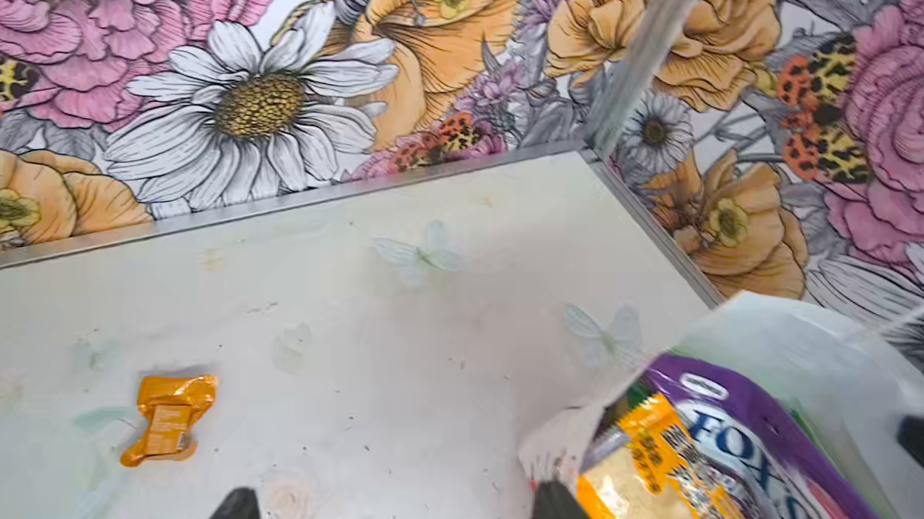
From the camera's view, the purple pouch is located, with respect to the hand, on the right.
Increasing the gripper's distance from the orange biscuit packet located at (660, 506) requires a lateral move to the left.
